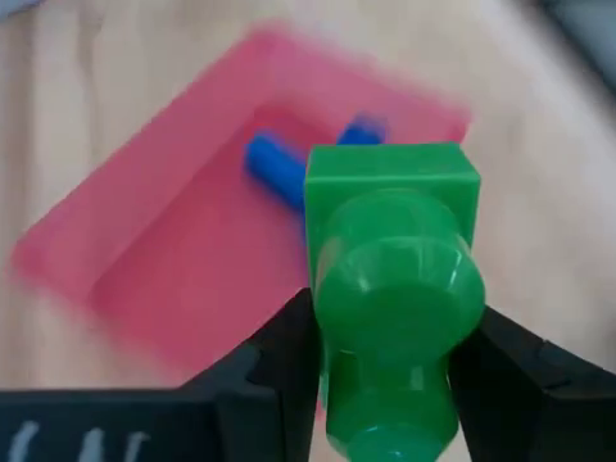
The surface at (x=389, y=376) has a depth from the camera of 7.7 cm.
Out of the surface at (x=39, y=121) and the surface at (x=72, y=276), closest to the camera is the surface at (x=72, y=276).
From the camera's viewpoint, the closer of the surface at (x=504, y=66) and the surface at (x=9, y=306) is the surface at (x=9, y=306).
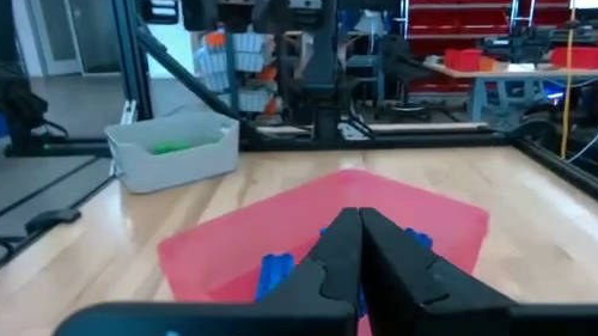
The surface at (x=470, y=71) has a depth from the camera of 234.6 cm.
Out of the surface at (x=565, y=35) and the surface at (x=276, y=209), closest to the camera is the surface at (x=276, y=209).
From the camera's viewpoint, the closer of the surface at (x=444, y=173) and the surface at (x=67, y=67) is the surface at (x=444, y=173).
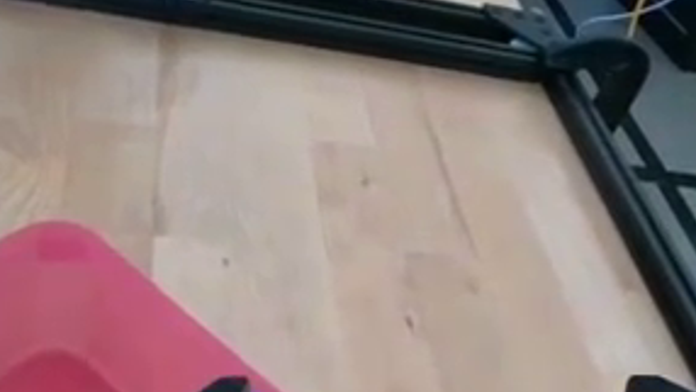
The surface at (x=385, y=193) has a depth from the camera of 48.4 cm.
Out of the surface at (x=650, y=28) and the surface at (x=266, y=308), closest to the camera is the surface at (x=266, y=308).
From the camera's viewpoint, the closer of the surface at (x=551, y=149) and the surface at (x=417, y=308) is the surface at (x=417, y=308).
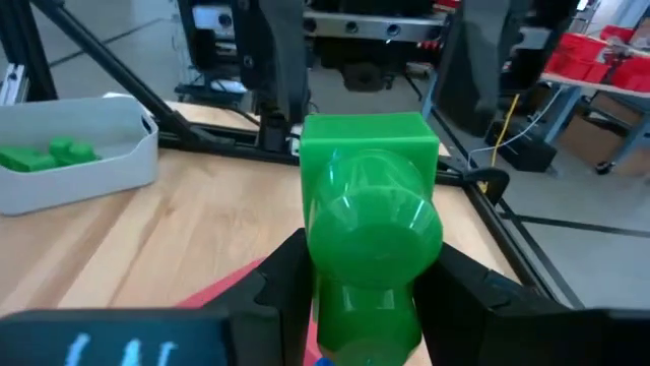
The surface at (x=45, y=110) has a depth from the camera of 44.4 cm.
Out of the surface at (x=612, y=106) and the surface at (x=585, y=72), closest to the camera is the surface at (x=585, y=72).
From the camera's viewpoint, the closer of the surface at (x=154, y=180) and the surface at (x=277, y=153) is the surface at (x=154, y=180).
